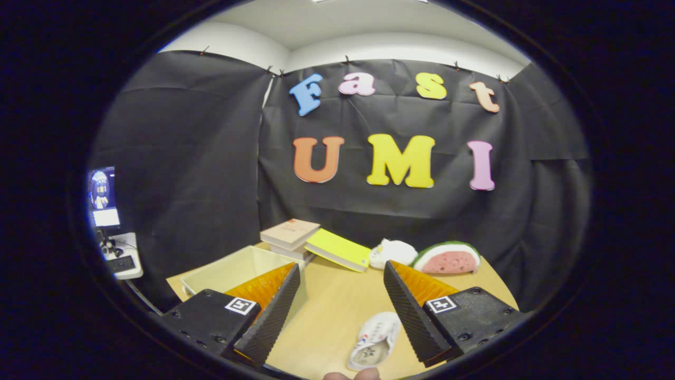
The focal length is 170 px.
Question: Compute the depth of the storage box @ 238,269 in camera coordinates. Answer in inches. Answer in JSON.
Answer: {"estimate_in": 15}

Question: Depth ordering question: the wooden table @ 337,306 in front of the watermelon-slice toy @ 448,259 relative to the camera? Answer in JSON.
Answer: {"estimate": true}

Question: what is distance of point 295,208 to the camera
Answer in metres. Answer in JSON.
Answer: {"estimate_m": 1.04}

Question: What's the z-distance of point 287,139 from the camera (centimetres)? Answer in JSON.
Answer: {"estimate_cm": 104}

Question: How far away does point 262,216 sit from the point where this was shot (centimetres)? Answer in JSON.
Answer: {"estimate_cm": 113}

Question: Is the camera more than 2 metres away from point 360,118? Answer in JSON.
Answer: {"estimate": false}

